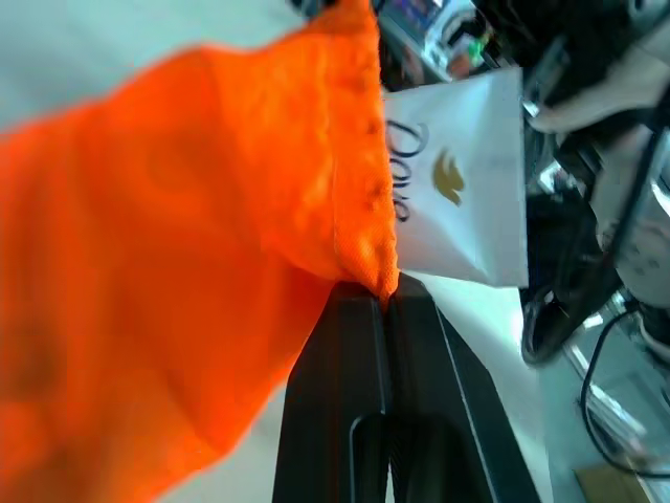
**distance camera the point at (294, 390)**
6.2 centimeters.

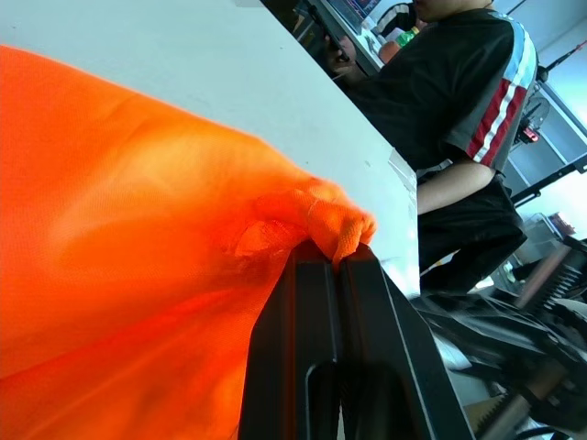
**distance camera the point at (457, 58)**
79.6 centimeters.

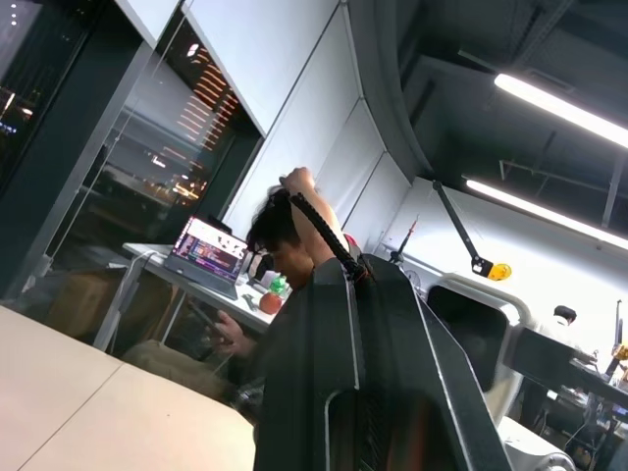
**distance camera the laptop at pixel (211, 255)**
157.1 centimeters.

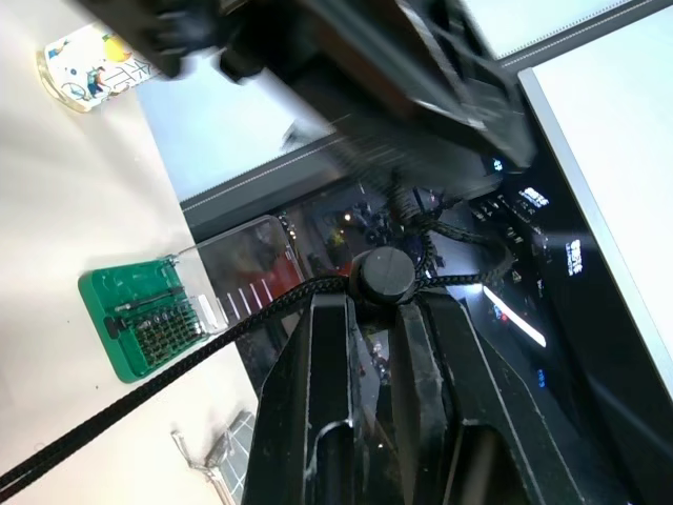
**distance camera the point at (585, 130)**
68.1 centimeters.

